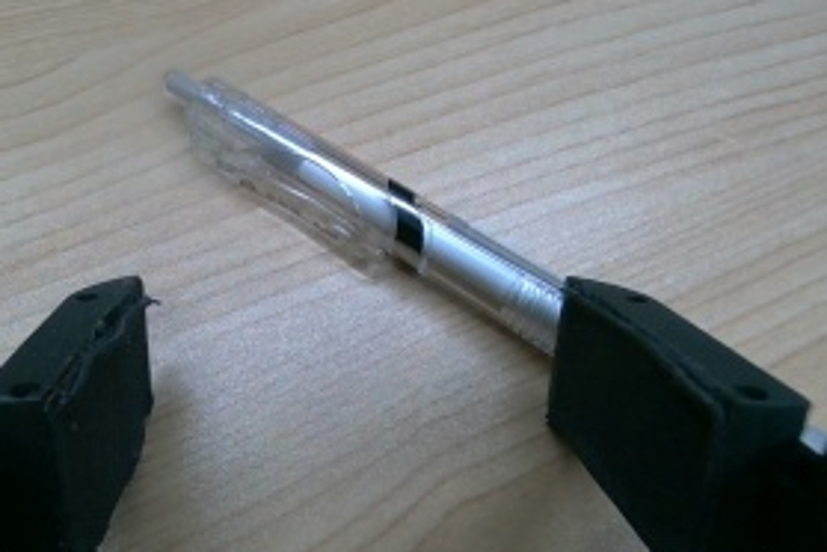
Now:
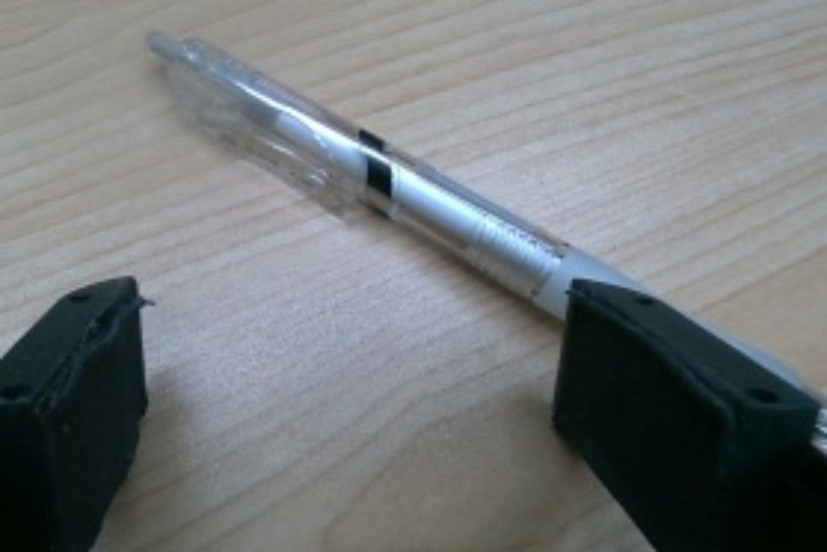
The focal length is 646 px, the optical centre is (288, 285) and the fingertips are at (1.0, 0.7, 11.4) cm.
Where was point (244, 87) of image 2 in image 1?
[266, 131]
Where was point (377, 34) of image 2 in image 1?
[402, 70]
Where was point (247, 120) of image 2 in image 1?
[268, 165]
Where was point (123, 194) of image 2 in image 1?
[137, 244]
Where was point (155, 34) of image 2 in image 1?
[172, 73]
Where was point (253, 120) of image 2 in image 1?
[274, 165]
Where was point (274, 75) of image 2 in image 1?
[294, 117]
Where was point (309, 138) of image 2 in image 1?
[333, 185]
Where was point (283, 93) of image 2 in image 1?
[305, 138]
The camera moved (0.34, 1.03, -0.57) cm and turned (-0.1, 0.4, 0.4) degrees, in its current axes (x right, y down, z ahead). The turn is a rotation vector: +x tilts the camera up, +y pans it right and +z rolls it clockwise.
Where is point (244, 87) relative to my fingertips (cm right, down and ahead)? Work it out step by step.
Match in image 1: (266, 131)
Lens distortion: small
With the camera's turn undone = (266, 131) rotated by (0.1, -0.4, -0.4) degrees = (260, 130)
Shift in y = 130 − 87 = 43 px
Pixels from centre = 130 − 285 = -155 px
Depth = (focal length × move down − pixels from centre × move ahead) ÷ shift = (646 × 1.03 − (-155) × (-0.57)) ÷ 43 = (665.38 − 88.35) ÷ 43 = 577.03 ÷ 43 = 13.4 cm
Right of the camera = (x − centre x) × depth ÷ focal length = (244 − 288) × 13.4 ÷ 646 = -0.9 cm
Down from the camera = (y − centre y) × depth ÷ focal length = (87 − 285) × 13.4 ÷ 646 = -4.1 cm
Offset = (right, down, depth) − fingertips = (-0.9, -4.1, 13.4) − (1.0, 0.7, 11.4) = (-1.9, -4.8, 2.0) cm
Would closing now pinch that exact spot? no
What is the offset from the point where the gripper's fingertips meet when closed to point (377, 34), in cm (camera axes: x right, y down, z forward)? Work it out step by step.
Match in image 1: (402, 70)
Lens distortion: small
With the camera's turn undone = (402, 70) rotated by (0.1, -0.4, -0.4) degrees = (396, 68)
Shift in y = 68 − 34 = 34 px
Pixels from centre = 68 − 285 = -217 px
Depth = (focal length × move down − pixels from centre × move ahead) ÷ shift = (646 × 1.03 − (-217) × (-0.57)) ÷ 34 = (665.38 − 123.69) ÷ 34 = 541.69 ÷ 34 = 15.9 cm
Right of the camera = (x − centre x) × depth ÷ focal length = (377 − 288) × 15.9 ÷ 646 = 2.2 cm
Down from the camera = (y − centre y) × depth ÷ focal length = (34 − 285) × 15.9 ÷ 646 = -6.2 cm
Offset = (right, down, depth) − fingertips = (2.2, -6.2, 15.9) − (1.0, 0.7, 11.4) = (1.2, -6.9, 4.5) cm
Would closing now pinch that exact spot? no
